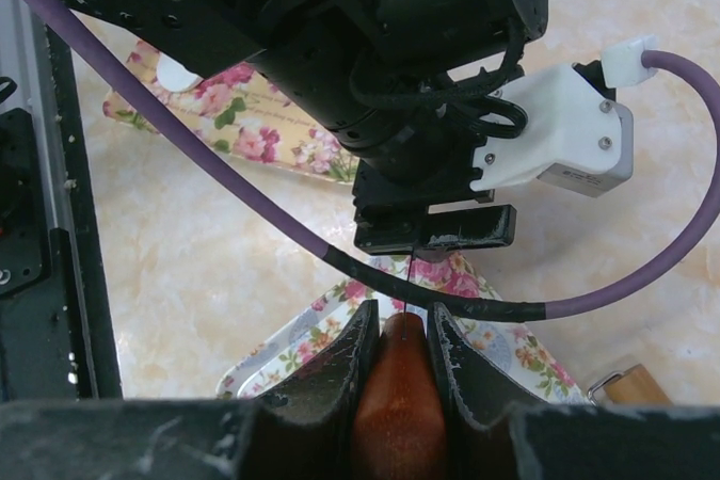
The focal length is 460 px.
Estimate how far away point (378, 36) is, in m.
0.17
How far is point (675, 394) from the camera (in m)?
0.31
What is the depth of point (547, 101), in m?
0.21
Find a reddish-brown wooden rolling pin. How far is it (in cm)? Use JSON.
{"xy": [398, 417], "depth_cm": 6.8}
